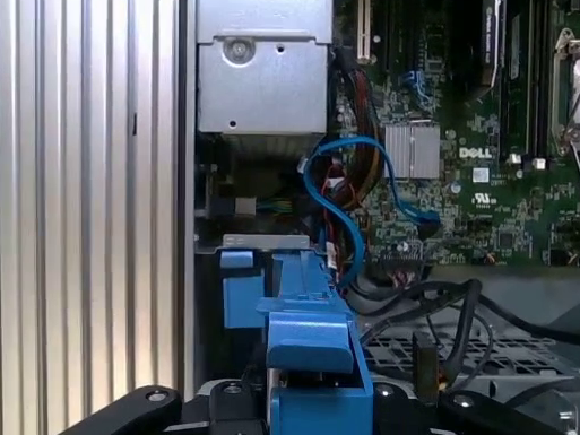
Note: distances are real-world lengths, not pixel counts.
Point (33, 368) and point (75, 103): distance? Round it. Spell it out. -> twenty-three centimetres
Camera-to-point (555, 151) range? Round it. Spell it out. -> thirty-eight centimetres
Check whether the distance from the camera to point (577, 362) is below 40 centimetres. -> yes
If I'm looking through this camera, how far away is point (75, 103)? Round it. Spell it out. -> thirty-seven centimetres
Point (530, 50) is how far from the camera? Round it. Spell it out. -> thirty-six centimetres
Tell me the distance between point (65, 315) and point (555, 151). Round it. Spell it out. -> forty-three centimetres
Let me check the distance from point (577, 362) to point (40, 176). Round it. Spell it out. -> forty-four centimetres
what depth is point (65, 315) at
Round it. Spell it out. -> thirty-seven centimetres
